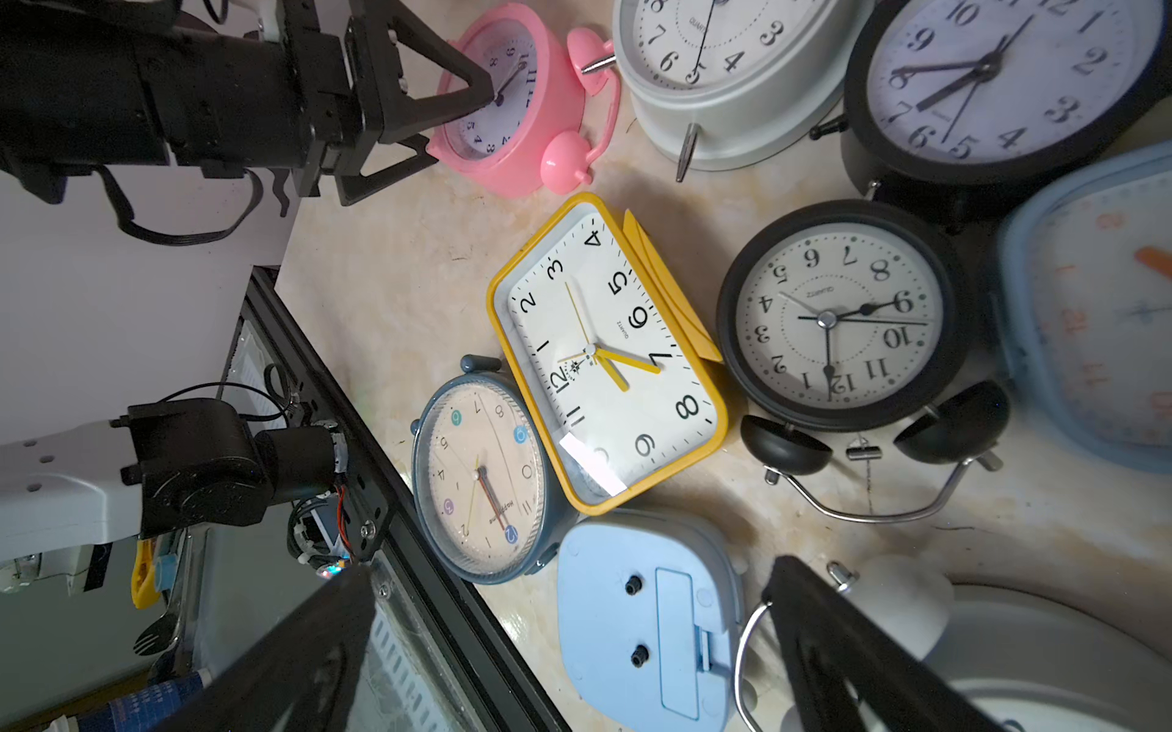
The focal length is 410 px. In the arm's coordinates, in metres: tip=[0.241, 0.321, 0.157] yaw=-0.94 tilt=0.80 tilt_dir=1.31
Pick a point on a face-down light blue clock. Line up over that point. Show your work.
Face-down light blue clock: at (647, 621)
Going straight down, the gripper lands at: (726, 488)
Gap right in the picture ≈ -0.029 m
Gap up in the picture ≈ -0.055 m
Picture right, in the arm's axes = (cos(yaw), sin(yaw)) = (cos(-0.94), sin(-0.94)) = (0.590, -0.808)
Picture up, in the arm's axes = (-sin(yaw), cos(yaw)) = (0.808, 0.590)
Move = gap right × picture right + gap up × picture up = -0.029 × (0.590, -0.808) + (-0.055) × (0.808, 0.590) = (-0.062, -0.009) m
Target = tip + move = (0.241, 0.321) + (-0.062, -0.009) = (0.179, 0.312) m
Distance to move = √((-0.062)² + (-0.009)²) = 0.063 m
Lined up before the move (within 0.02 m)? 0.063 ≥ 0.02, so no
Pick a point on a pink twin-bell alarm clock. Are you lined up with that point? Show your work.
Pink twin-bell alarm clock: at (508, 101)
Going straight down, the gripper lands at: (726, 488)
Gap right in the picture ≈ -0.117 m
Gap up in the picture ≈ 0.225 m
Picture right, in the arm's axes = (cos(yaw), sin(yaw)) = (cos(-0.94), sin(-0.94)) = (0.590, -0.808)
Picture up, in the arm's axes = (-sin(yaw), cos(yaw)) = (0.808, 0.590)
Move = gap right × picture right + gap up × picture up = -0.117 × (0.590, -0.808) + 0.225 × (0.808, 0.590) = (0.113, 0.227) m
Target = tip + move = (0.241, 0.321) + (0.113, 0.227) = (0.354, 0.548) m
Distance to move = √(0.113² + 0.227²) = 0.254 m
Lined up (within 0.02 m)? 0.254 ≥ 0.02, so no
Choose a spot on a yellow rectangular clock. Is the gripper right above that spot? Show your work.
Yellow rectangular clock: at (608, 354)
Going straight down, the gripper lands at: (726, 488)
Gap right in the picture ≈ -0.050 m
Gap up in the picture ≈ 0.066 m
Picture right, in the arm's axes = (cos(yaw), sin(yaw)) = (cos(-0.94), sin(-0.94)) = (0.590, -0.808)
Picture up, in the arm's axes = (-sin(yaw), cos(yaw)) = (0.808, 0.590)
Move = gap right × picture right + gap up × picture up = -0.050 × (0.590, -0.808) + 0.066 × (0.808, 0.590) = (0.024, 0.079) m
Target = tip + move = (0.241, 0.321) + (0.024, 0.079) = (0.265, 0.400) m
Distance to move = √(0.024² + 0.079²) = 0.083 m
Lined up (within 0.02 m)? 0.083 ≥ 0.02, so no
